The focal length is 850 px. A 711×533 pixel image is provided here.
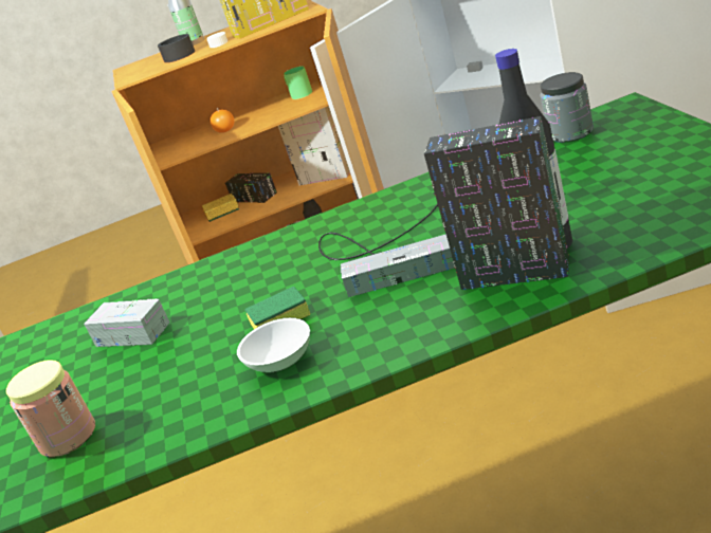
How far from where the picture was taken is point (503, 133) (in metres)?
1.12

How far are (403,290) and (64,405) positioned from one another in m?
0.51

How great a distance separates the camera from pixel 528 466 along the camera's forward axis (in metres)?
2.02

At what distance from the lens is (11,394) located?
112.9 centimetres

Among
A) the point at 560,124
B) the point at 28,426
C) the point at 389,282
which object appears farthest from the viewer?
the point at 560,124

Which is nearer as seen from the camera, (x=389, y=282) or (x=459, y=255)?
(x=459, y=255)

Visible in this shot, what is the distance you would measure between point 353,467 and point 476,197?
3.990 ft

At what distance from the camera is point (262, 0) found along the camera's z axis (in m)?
2.31

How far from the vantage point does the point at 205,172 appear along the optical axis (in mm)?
2666

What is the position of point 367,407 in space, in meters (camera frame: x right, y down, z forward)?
(0.034, 0.397, 2.390)

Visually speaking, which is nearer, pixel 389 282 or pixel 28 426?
pixel 28 426

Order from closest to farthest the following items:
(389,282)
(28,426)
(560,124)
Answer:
(28,426), (389,282), (560,124)

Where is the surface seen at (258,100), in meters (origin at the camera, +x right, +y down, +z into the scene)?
(-0.299, -0.512, 2.622)

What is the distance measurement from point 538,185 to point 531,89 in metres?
1.60

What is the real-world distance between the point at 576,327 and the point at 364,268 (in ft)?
4.25

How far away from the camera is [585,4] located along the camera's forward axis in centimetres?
203.2

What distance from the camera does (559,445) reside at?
205.3 centimetres

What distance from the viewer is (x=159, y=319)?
139.0cm

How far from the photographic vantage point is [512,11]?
8.296 ft

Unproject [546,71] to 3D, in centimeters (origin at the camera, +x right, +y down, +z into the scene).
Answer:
(54.8, -56.0, 245.5)

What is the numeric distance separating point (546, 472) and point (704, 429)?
1.211 feet

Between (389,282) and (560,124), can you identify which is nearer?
(389,282)

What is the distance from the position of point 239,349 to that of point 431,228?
0.41 metres
